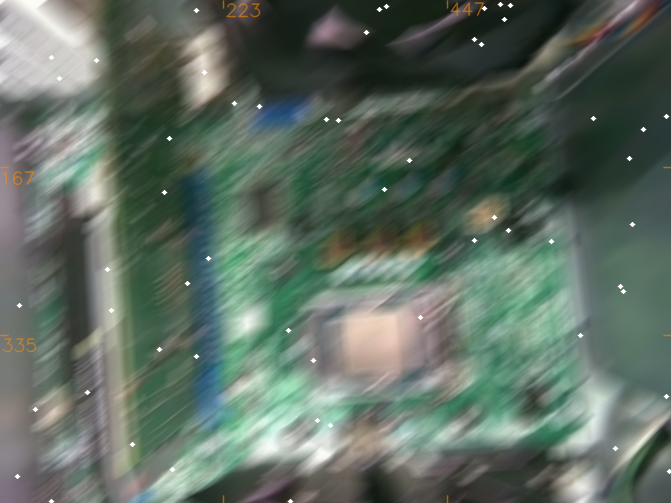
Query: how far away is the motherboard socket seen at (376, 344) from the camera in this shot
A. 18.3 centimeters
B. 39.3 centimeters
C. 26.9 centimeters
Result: A
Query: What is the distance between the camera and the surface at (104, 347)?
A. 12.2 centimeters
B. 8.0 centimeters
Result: A
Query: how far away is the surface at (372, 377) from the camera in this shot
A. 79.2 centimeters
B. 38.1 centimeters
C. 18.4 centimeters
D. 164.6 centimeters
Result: C
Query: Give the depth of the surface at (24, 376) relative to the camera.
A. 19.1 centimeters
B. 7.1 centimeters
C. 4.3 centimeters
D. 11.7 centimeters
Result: A
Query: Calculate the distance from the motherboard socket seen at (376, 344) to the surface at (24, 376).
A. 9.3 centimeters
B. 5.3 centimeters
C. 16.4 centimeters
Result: C
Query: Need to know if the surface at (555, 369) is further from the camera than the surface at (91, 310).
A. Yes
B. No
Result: A
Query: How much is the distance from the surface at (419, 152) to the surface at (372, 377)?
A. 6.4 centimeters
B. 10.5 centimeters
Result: B
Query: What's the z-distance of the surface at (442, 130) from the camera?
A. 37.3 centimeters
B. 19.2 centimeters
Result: B
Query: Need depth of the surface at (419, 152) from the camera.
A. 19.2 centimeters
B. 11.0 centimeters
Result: A
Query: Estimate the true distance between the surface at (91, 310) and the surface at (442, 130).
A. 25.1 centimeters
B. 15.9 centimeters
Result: B
